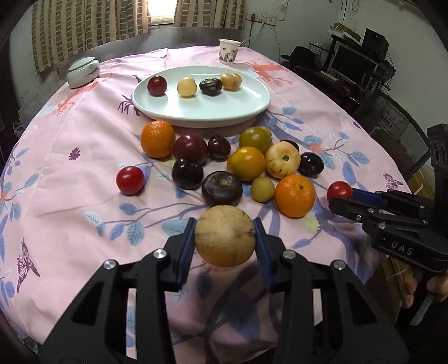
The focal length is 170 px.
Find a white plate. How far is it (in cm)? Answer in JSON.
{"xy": [229, 107], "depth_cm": 28.5}
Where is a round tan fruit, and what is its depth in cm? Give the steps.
Position in the image: (224, 230)
Edge pixels: (194, 237), (254, 234)
Size in pixels = sqrt((254 - 194)**2 + (237 - 234)**2) = 60 px
Actual size ~ 3.6 cm
Depth = focal length * actual size / size in pixels = 170 * 3.6 / 60 = 10.2 cm
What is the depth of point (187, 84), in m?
0.277
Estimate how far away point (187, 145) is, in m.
0.181
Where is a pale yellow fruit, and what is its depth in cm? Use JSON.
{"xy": [187, 87], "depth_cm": 27.9}
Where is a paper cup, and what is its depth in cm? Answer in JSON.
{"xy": [229, 47], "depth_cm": 43.1}
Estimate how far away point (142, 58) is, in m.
0.496
